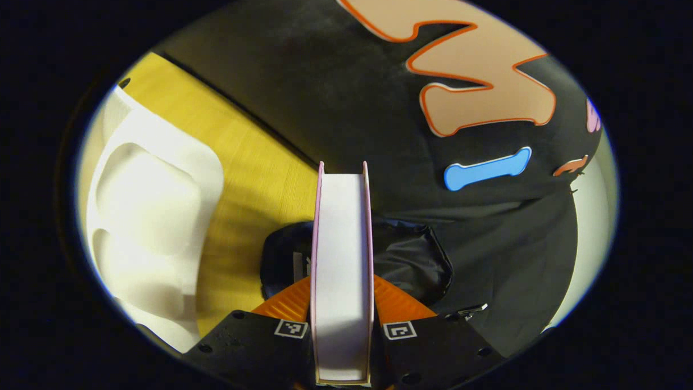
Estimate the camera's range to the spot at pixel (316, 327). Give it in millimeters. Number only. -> 80
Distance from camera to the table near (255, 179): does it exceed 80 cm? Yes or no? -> no
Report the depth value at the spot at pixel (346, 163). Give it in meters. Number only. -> 0.400
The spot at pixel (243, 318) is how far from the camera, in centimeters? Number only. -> 6.0
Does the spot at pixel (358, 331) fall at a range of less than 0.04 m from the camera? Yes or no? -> no
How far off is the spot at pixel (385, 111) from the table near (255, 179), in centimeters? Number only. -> 28.3
